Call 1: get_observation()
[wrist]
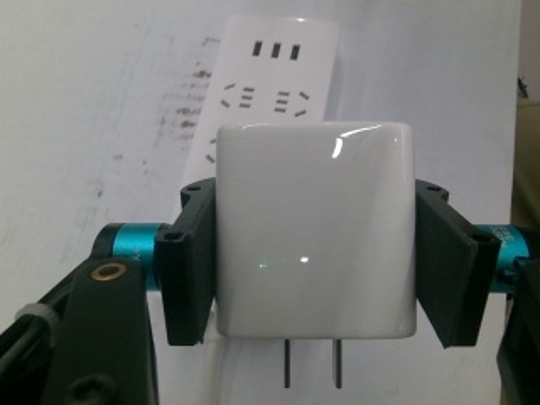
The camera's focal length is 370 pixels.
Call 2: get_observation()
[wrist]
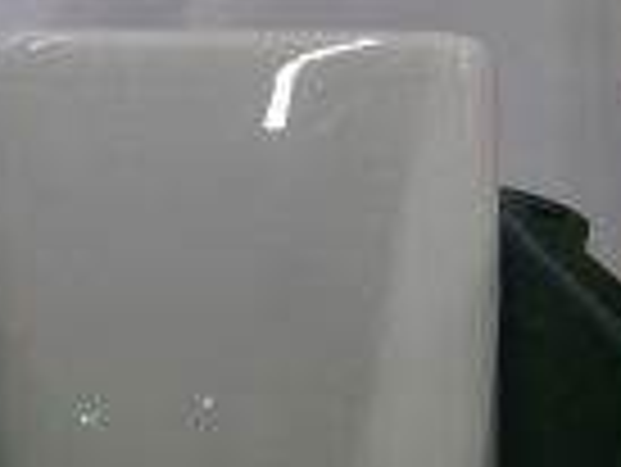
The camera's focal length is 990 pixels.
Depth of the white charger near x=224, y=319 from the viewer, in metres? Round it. About 0.08m from the camera.
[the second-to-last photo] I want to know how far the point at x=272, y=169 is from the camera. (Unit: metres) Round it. Estimated at 0.09m.
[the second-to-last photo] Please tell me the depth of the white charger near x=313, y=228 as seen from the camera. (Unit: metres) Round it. It's about 0.09m away.
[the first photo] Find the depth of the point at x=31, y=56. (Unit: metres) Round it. It's 0.33m away.
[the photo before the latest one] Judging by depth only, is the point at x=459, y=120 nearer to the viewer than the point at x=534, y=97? yep
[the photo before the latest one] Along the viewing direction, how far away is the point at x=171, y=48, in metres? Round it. Roughly 0.31m.
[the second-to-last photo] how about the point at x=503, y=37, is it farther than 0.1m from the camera yep
